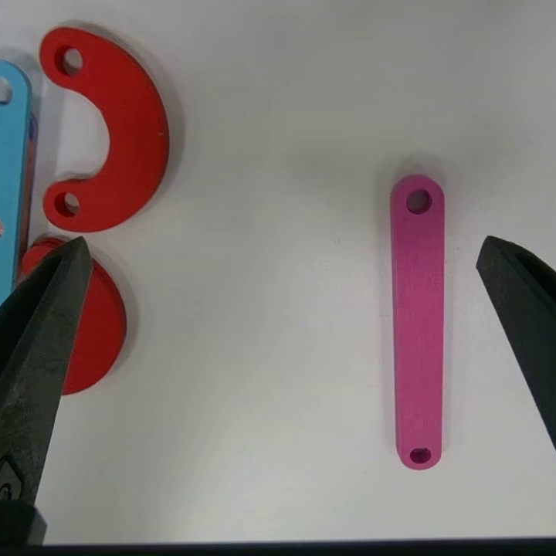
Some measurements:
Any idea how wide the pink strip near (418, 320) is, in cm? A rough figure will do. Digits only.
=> 2
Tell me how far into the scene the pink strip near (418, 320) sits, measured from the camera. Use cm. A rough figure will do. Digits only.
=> 19
